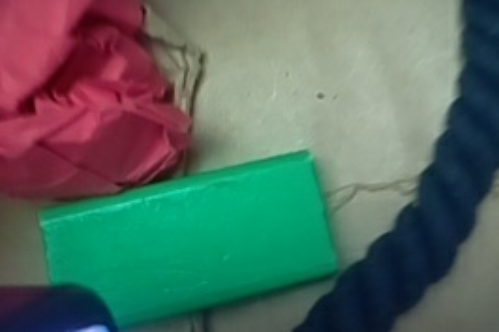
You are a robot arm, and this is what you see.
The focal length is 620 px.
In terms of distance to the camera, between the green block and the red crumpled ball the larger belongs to the green block.
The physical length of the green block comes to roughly 6.2 centimeters.
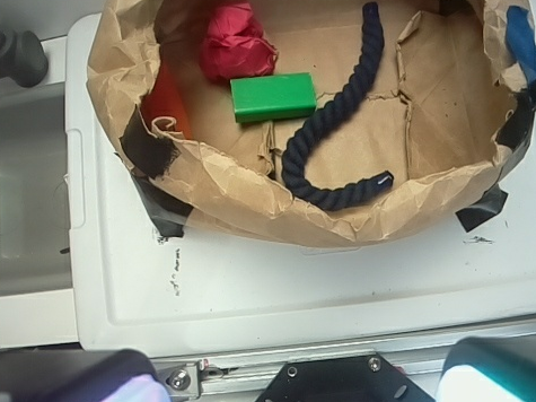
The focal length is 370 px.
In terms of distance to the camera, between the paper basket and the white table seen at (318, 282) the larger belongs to the white table.
